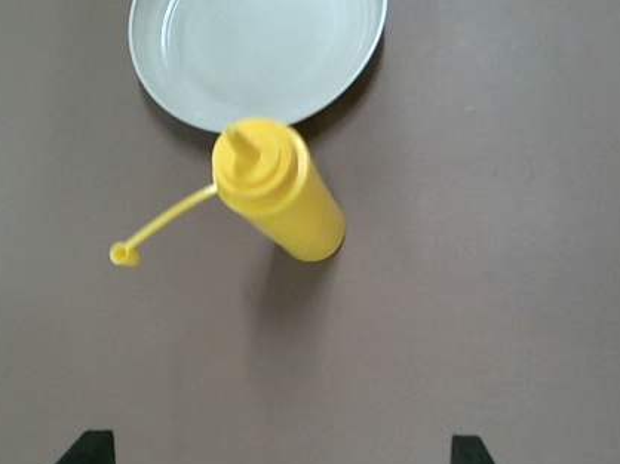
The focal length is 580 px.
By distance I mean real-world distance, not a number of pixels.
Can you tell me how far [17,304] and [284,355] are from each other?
0.702 ft

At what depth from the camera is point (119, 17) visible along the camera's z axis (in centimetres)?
48.1

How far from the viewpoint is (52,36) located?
1.610ft

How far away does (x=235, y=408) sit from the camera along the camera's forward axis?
386 millimetres

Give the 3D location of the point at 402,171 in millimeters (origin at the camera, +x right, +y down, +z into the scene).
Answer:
(65, -42, 399)

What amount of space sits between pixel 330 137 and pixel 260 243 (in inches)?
3.62

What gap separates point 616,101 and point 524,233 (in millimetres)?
110

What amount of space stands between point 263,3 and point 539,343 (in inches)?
12.58

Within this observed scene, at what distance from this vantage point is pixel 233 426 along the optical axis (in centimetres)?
38.4

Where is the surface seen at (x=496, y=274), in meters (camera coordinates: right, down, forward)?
(0.121, 0.028, 0.369)

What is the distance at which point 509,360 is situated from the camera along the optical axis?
0.356 meters

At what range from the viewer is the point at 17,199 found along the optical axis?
46.1cm

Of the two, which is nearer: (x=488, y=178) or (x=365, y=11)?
(x=488, y=178)

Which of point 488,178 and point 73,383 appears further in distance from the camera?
point 73,383

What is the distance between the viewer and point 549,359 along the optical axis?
1.152ft

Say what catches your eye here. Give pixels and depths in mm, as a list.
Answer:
- beige plate [258,9]: 447 mm
- yellow squeeze bottle [279,191]: 265 mm

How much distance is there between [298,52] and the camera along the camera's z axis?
43.1 centimetres

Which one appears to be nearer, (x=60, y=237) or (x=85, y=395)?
(x=85, y=395)
